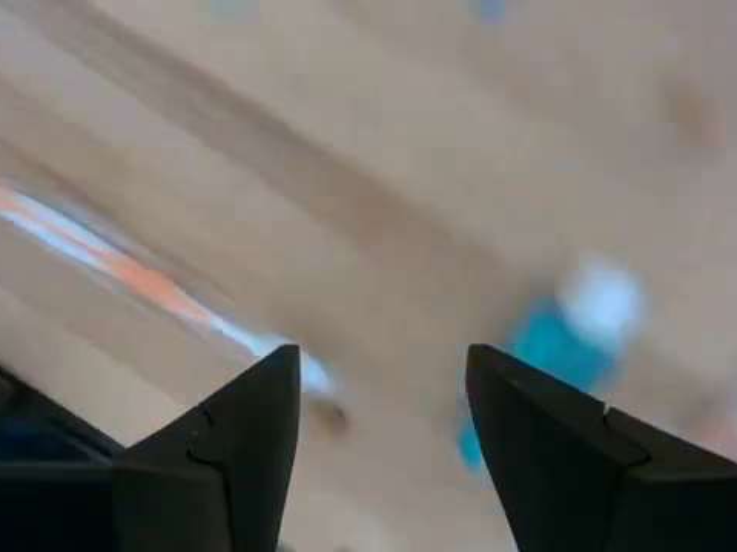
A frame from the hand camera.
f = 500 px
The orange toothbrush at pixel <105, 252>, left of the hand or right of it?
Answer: Left, no doubt.
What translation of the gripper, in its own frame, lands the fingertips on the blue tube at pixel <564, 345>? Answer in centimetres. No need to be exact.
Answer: You'd move 8cm right, 4cm down and 8cm forward.
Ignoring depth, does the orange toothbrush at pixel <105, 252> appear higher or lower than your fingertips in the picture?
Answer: The orange toothbrush at pixel <105, 252> is higher in the picture.
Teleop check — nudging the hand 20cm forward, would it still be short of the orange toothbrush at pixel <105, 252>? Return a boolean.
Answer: False
